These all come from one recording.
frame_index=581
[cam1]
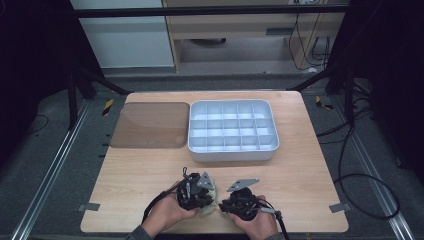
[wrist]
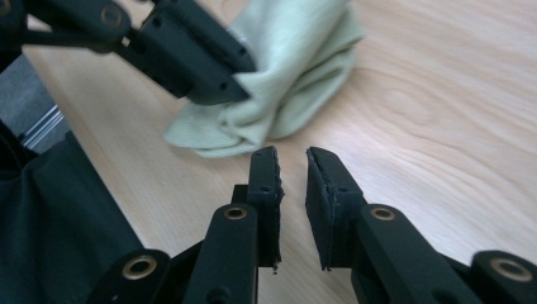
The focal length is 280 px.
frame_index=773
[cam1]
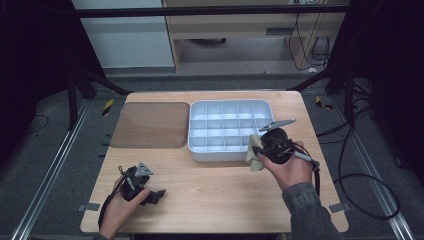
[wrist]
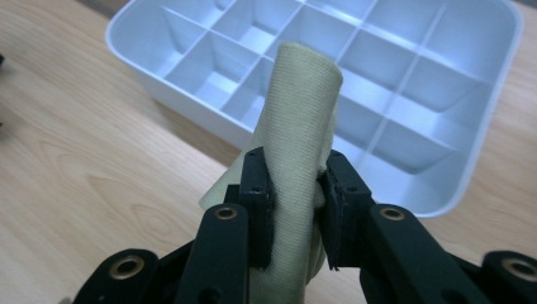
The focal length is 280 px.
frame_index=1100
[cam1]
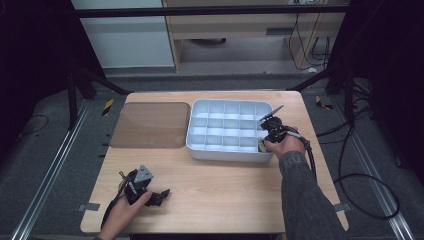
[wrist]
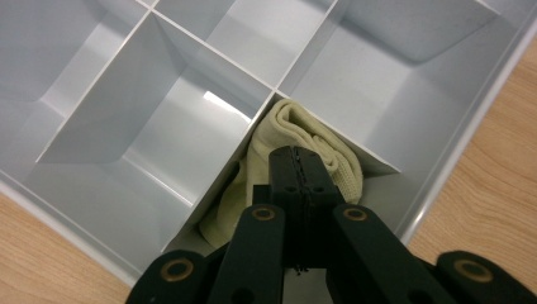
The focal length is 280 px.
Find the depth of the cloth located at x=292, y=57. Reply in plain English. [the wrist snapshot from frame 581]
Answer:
The camera is separated from the cloth located at x=292, y=57 by 10.1 centimeters.
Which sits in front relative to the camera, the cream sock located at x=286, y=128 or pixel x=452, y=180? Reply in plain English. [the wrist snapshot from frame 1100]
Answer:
Of the cream sock located at x=286, y=128 and pixel x=452, y=180, the one in front from the camera's view is the cream sock located at x=286, y=128.
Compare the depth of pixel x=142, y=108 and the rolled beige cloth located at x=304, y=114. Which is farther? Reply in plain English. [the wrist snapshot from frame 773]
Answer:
Comparing the rolled beige cloth located at x=304, y=114 and pixel x=142, y=108, the more distant object is pixel x=142, y=108.
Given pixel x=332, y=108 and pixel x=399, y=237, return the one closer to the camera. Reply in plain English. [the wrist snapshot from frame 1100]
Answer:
Looking at pixel x=332, y=108 and pixel x=399, y=237, the camera sits closer to pixel x=399, y=237.
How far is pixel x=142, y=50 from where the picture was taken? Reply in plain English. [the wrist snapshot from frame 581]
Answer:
The camera is separated from pixel x=142, y=50 by 8.5 centimeters.
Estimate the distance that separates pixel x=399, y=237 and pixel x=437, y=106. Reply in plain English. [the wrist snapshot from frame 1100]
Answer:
In the real scene, pixel x=399, y=237 and pixel x=437, y=106 are separated by 6.4 centimeters, point to point.
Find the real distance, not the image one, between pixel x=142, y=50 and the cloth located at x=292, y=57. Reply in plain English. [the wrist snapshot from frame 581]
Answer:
The vector from pixel x=142, y=50 to the cloth located at x=292, y=57 has a length of 5.1 centimeters.
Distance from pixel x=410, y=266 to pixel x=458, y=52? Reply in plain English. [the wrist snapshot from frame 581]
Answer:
The distance from pixel x=458, y=52 to pixel x=410, y=266 is 11.6 centimeters.
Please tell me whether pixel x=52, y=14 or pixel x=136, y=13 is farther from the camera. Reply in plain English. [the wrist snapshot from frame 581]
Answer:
Depth comparison of pixel x=52, y=14 and pixel x=136, y=13: the farther is pixel x=136, y=13.
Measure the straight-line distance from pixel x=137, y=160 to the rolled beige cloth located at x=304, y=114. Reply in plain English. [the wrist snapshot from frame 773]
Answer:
The segment joining pixel x=137, y=160 and the rolled beige cloth located at x=304, y=114 has a length of 23.7 centimeters.
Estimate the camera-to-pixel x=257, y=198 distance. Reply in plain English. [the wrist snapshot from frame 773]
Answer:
The z-distance from the camera to pixel x=257, y=198 is 7.6 centimeters.
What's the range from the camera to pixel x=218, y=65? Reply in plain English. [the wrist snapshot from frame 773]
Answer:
The estimated depth of pixel x=218, y=65 from the camera is 30.9 centimeters.
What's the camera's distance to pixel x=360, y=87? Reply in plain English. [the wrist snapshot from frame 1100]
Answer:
The camera is separated from pixel x=360, y=87 by 16.4 centimeters.
